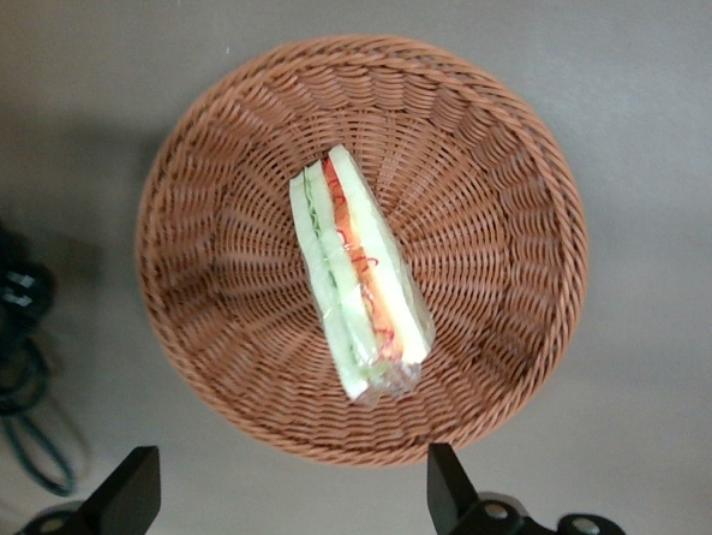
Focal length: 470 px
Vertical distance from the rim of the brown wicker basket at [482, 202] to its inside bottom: 4.7 centimetres
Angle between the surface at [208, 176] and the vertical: 27°
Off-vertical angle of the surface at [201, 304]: 27°
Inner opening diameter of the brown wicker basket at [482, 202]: 27.4 centimetres
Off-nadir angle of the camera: 18°
